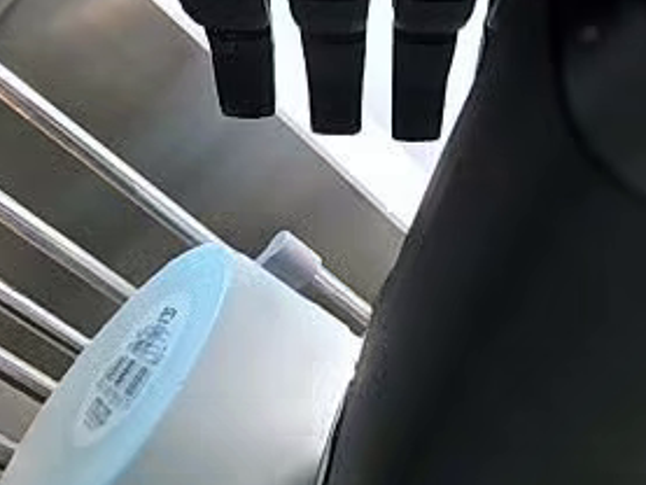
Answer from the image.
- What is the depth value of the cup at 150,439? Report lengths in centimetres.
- Somewhere near 12.1cm.
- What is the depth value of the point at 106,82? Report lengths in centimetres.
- Somewhere near 33.9cm.
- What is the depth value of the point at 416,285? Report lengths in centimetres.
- Somewhere near 6.5cm.
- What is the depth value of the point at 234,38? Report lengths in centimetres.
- Somewhere near 14.5cm.
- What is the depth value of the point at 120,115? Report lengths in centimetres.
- Somewhere near 34.3cm.
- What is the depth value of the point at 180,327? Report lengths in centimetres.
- Somewhere near 13.8cm.
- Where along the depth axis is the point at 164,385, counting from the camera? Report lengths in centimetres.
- Roughly 12.9cm.
